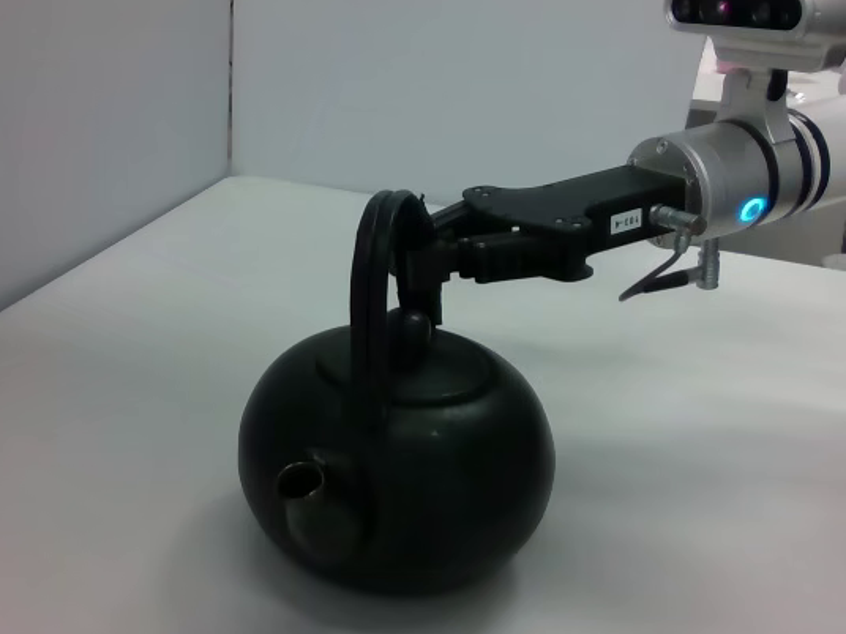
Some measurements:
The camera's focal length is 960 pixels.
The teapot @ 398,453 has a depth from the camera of 35.8 cm.
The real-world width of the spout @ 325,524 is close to 2.3 cm.
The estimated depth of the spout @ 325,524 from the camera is 34.3 cm.
